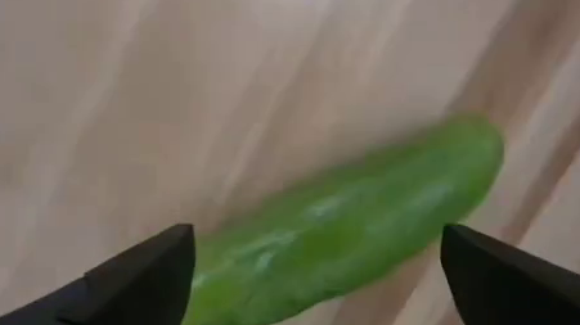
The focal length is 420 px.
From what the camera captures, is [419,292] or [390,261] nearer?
[390,261]

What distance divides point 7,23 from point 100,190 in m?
0.07

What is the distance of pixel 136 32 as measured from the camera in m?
0.16

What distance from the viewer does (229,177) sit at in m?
0.18

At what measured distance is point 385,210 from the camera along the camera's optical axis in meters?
0.18

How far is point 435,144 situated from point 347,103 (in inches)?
1.68

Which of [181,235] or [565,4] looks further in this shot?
[565,4]

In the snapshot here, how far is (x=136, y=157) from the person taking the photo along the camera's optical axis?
16.8 centimetres

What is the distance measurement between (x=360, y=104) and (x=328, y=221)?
2.17 inches

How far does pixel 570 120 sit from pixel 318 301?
0.16m

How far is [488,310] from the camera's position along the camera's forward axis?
0.282ft

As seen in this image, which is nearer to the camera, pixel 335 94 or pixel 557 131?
pixel 335 94

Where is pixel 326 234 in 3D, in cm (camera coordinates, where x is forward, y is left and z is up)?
(17.2, -1.5, -3.0)

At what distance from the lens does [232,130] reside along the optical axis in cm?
17.6

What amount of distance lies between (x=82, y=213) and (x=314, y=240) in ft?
0.31

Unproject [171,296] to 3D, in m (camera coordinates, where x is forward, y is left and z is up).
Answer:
(0.088, 0.025, -0.029)

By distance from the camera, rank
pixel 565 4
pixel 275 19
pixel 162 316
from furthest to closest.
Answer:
1. pixel 565 4
2. pixel 275 19
3. pixel 162 316

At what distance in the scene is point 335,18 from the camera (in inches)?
6.91

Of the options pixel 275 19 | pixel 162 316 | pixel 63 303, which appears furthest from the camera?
pixel 275 19

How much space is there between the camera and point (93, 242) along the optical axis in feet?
0.56

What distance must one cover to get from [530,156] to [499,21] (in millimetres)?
73

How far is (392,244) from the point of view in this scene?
181 millimetres

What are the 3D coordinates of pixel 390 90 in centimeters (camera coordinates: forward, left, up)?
(19.0, -4.5, 3.2)
